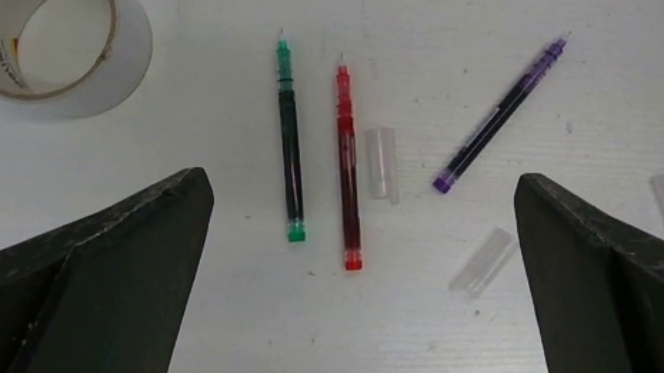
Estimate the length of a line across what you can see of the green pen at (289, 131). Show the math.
Actual size: about 12.3 cm
Opposite edges: (282, 29), (297, 240)
Apparent size = sqrt((297 - 282)^2 + (240 - 29)^2) = 212 px
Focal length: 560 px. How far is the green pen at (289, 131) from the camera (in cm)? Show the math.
Distance = focal length * actual size / apparent size = 560 * 12.3 / 212 = 32.5 cm
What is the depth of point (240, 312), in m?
0.308
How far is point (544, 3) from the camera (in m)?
0.339
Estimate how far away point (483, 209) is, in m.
0.319
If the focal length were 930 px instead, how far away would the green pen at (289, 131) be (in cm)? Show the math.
Distance = focal length * actual size / apparent size = 930 * 12.3 / 212 = 54.0 cm
